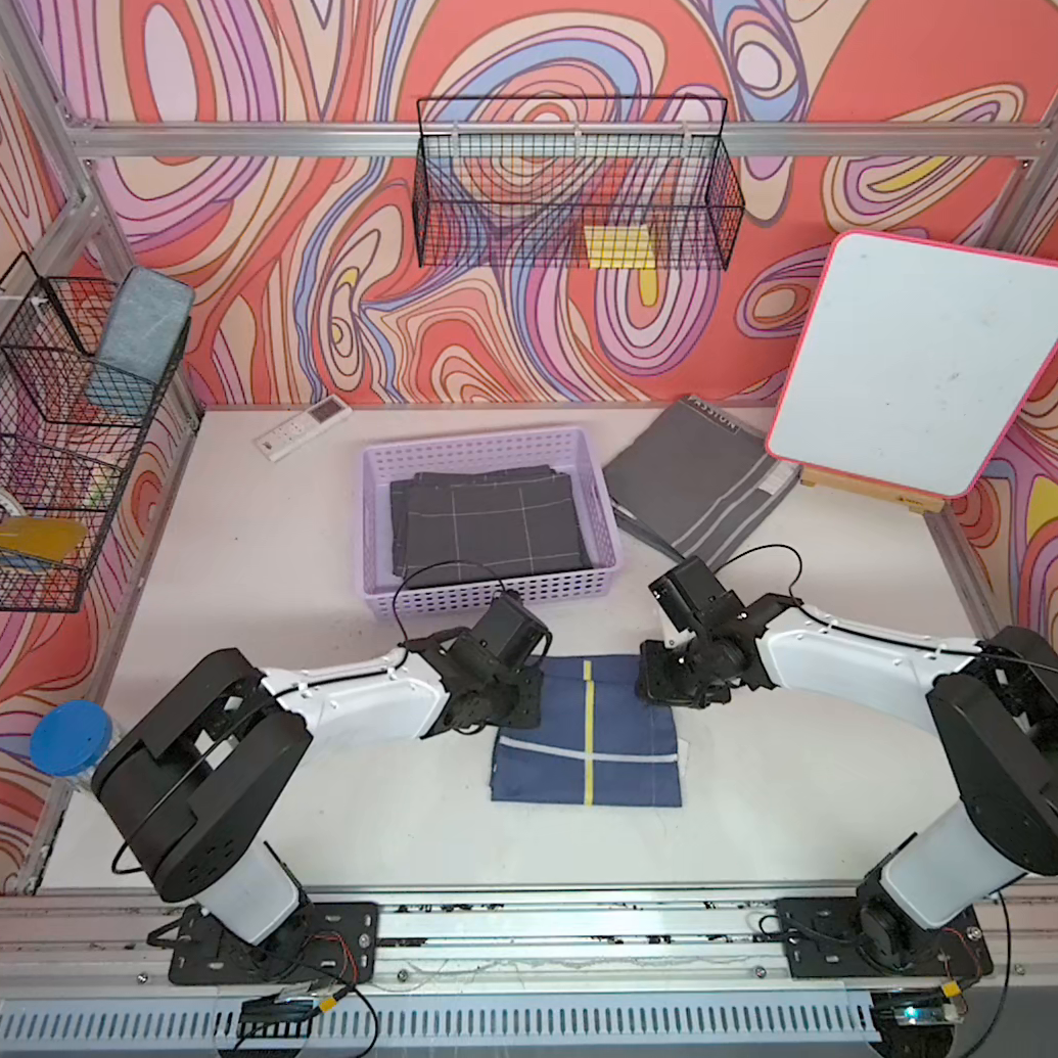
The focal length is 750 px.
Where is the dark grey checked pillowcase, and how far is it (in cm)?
(518, 521), 105.0 cm
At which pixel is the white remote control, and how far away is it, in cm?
(325, 414), 120.2 cm
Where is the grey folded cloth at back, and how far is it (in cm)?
(693, 462), 113.9 cm
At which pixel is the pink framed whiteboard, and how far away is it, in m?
(941, 386), 0.952 m
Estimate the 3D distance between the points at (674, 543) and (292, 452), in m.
0.594
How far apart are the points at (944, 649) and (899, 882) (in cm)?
25.4
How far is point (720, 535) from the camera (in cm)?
104.8
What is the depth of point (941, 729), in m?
0.479
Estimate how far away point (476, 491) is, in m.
1.087
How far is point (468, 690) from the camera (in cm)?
65.5
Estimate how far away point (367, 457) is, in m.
1.067
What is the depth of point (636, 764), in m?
0.864
